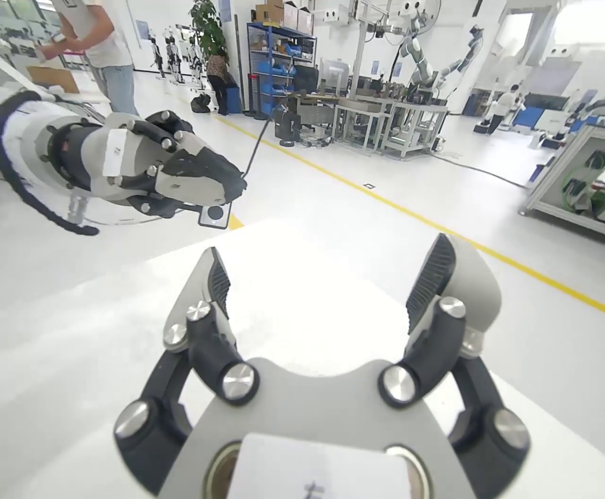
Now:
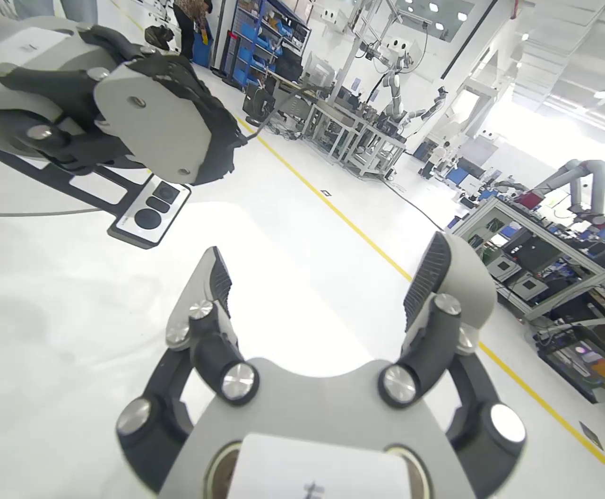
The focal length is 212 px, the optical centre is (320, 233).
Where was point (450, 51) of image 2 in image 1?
out of view
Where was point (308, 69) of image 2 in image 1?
[323, 75]
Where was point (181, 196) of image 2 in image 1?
[225, 211]
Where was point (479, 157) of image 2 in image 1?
[556, 84]
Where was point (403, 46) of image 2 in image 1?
[417, 5]
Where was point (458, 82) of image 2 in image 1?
[497, 11]
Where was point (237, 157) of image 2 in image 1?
[280, 178]
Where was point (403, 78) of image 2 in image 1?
[425, 38]
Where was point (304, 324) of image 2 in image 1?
[357, 307]
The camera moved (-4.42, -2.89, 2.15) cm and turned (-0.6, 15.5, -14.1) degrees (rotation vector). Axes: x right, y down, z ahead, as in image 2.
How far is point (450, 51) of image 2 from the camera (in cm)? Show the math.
In image 1: out of view, so can't triangulate
Estimated depth: about 474.6 cm
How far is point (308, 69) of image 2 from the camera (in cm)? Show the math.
In image 1: (323, 75)
Lens distortion: small
Corrected for the turn = (323, 75) rotated by (0.6, -15.5, 14.1) degrees = (305, 69)
Disparity in x = 305 - 308 = -3 px, too small to triangulate
Estimated depth: about 370.8 cm
